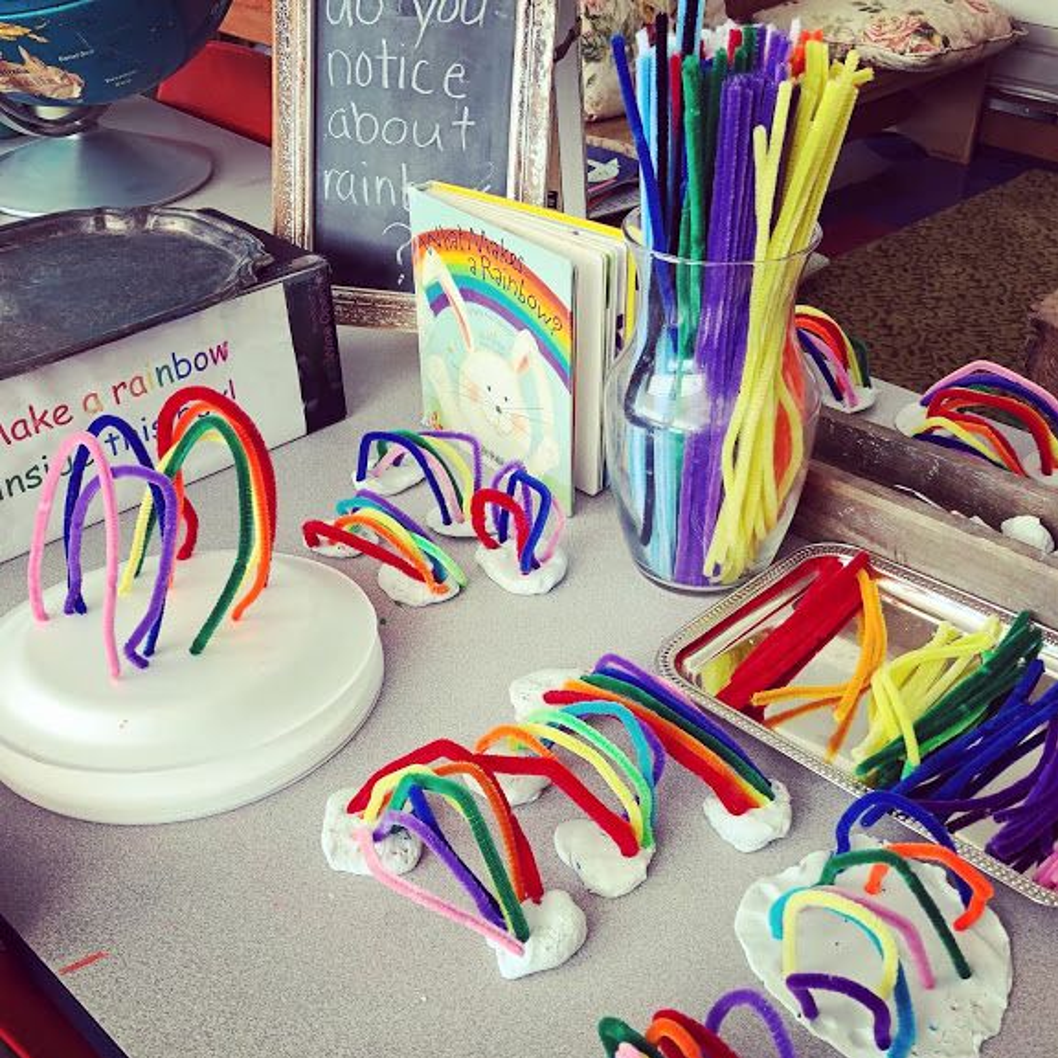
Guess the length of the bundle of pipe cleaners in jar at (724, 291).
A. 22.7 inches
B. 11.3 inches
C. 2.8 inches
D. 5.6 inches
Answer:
B. 11.3 inches
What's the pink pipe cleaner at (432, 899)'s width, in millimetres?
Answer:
7 millimetres
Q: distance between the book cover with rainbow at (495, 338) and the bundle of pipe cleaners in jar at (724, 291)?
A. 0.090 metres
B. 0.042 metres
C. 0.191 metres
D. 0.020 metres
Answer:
C. 0.191 metres
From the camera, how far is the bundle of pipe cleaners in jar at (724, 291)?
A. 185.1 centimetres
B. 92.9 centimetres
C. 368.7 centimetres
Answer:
B. 92.9 centimetres
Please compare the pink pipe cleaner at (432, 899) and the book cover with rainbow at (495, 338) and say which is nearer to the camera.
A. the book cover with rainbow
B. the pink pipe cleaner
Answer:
B. the pink pipe cleaner
